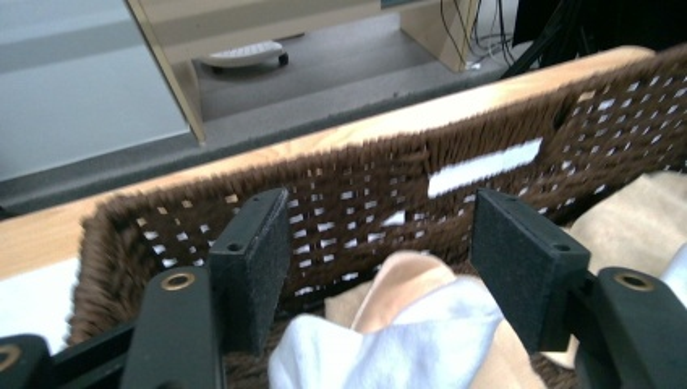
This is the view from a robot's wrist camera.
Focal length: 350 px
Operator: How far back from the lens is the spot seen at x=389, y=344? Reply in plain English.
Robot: It's roughly 6.1 inches from the lens.
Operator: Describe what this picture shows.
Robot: A black two-fingered gripper is positioned over a dark brown woven basket holding white and beige fabric items, with an office-like floor and furniture in the background.
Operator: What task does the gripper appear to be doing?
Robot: Handling fabric items in a basket
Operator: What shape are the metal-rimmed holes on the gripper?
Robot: The metal-rimmed holes are round.
